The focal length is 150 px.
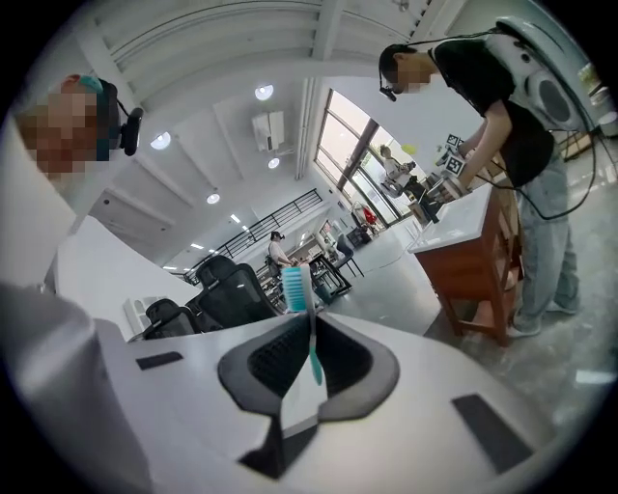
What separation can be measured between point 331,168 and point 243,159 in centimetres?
369.7

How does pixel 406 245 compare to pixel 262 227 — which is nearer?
pixel 406 245

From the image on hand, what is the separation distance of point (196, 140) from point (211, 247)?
4566mm

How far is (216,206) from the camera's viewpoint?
18.870 feet

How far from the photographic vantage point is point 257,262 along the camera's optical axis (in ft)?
20.06

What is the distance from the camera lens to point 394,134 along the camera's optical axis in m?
2.54

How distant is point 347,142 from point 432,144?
9.779ft

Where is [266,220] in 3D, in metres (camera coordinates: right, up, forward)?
(-2.221, 1.032, 6.611)

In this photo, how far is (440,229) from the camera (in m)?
0.63

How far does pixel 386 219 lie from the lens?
4.86 meters

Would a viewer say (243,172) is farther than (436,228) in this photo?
Yes

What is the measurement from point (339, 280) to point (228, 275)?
6.843 feet

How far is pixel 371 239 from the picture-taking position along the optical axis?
531.1 cm

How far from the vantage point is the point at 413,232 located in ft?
8.51

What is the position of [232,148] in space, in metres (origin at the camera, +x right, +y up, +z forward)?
(-2.955, 3.405, 4.290)

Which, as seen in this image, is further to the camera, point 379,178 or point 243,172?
point 243,172

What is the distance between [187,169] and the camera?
4066 millimetres

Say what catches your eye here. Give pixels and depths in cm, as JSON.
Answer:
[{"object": "toothbrush", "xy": [294, 289], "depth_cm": 9.8}]
